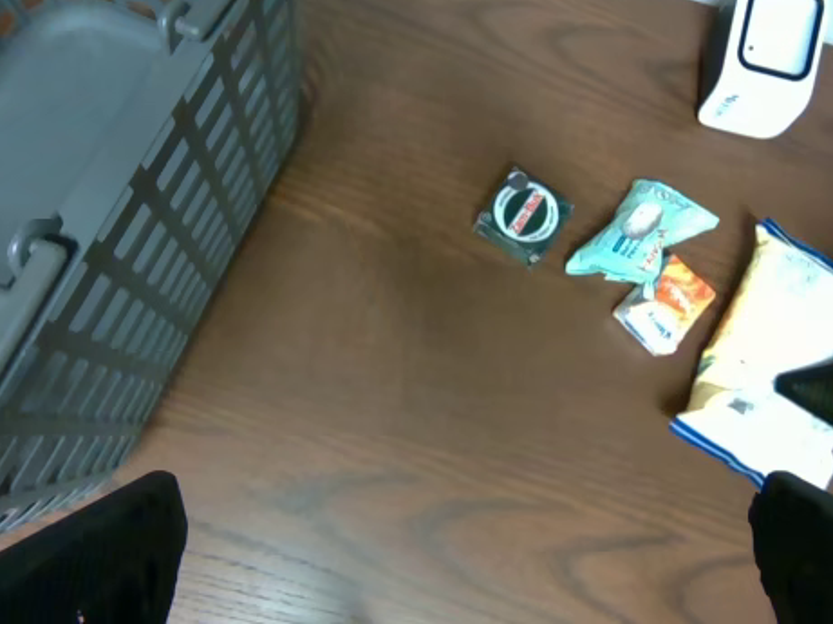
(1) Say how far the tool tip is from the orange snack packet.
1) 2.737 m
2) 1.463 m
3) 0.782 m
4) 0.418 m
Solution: 4
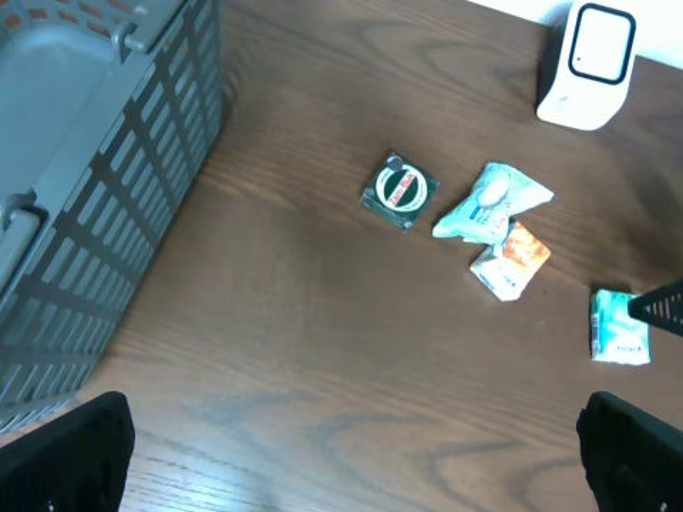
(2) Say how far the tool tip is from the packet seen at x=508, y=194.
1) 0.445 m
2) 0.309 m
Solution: 1
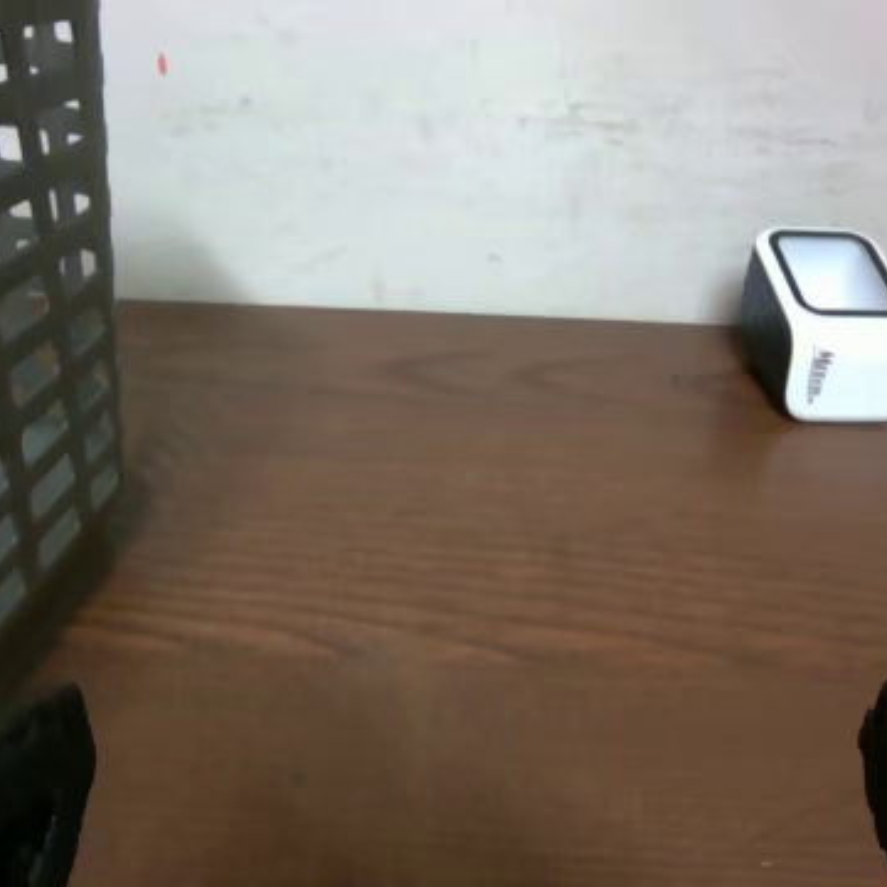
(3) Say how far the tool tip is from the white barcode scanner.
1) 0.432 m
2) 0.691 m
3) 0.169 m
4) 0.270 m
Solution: 1
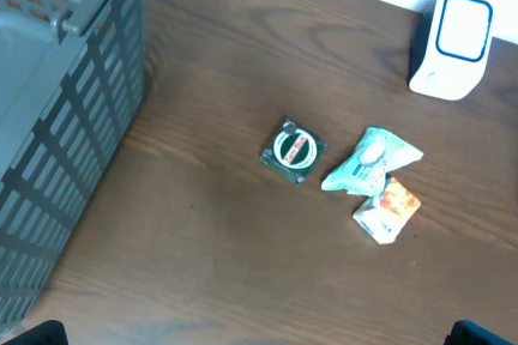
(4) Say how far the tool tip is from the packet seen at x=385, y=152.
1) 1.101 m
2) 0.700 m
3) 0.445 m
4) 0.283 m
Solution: 3
